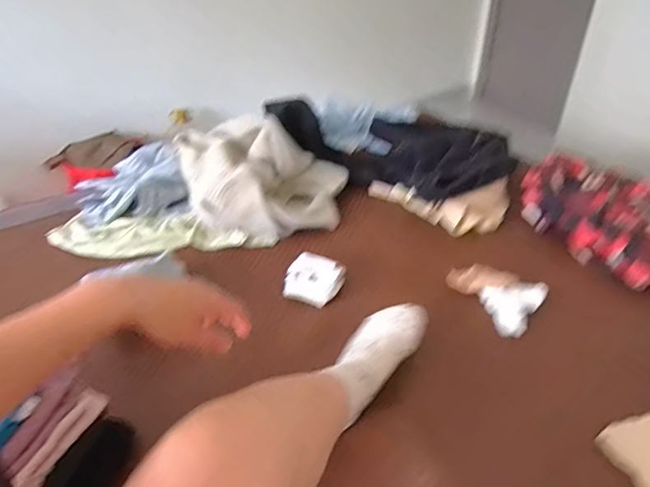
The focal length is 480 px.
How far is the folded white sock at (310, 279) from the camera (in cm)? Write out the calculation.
Edges: (286, 270), (341, 288)
Physical size ≈ 10.1 cm
Size in pixels = √((341 − 286)² + (288 − 270)²) = 58 px
Depth = focal length × physical size ÷ size in pixels = 480 × 10.1 ÷ 58 = 83.6 cm
